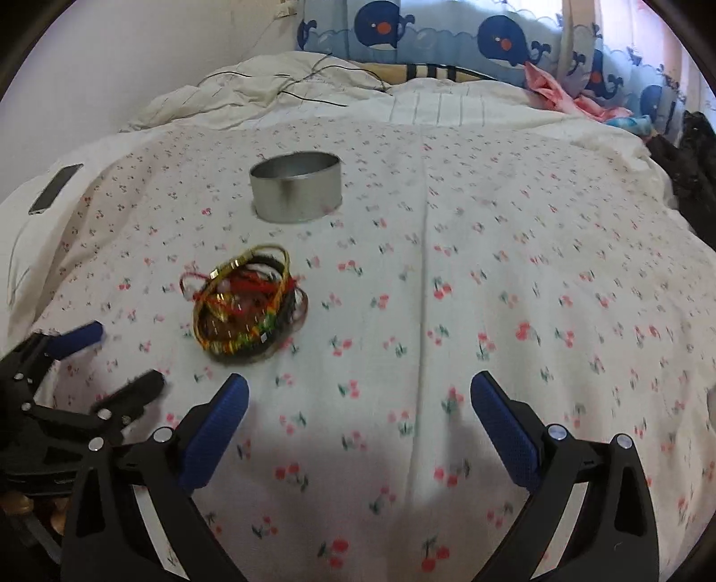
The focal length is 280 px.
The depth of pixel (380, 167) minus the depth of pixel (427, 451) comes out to 0.23 meters.
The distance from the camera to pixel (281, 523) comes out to 0.09 meters.
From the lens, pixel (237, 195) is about 0.31 meters away.
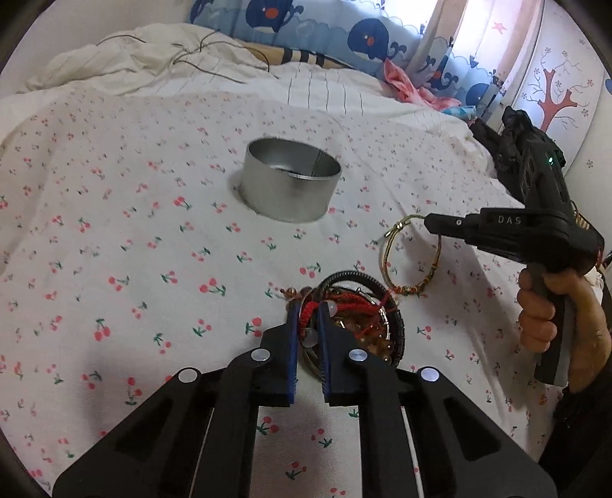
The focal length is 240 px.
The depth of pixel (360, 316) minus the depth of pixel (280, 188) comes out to -0.05 meters.
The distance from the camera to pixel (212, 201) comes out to 0.21 meters.
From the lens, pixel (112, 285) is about 0.13 meters away.
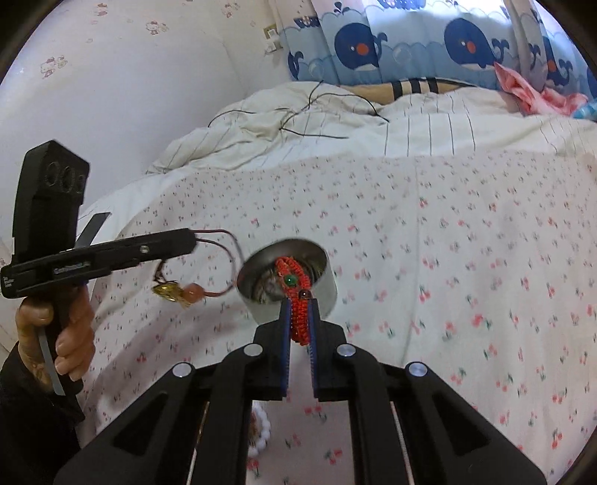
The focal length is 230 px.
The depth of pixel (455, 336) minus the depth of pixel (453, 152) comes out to -0.25 meters.
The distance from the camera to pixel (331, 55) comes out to 0.71 meters.
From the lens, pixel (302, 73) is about 0.82 meters away.
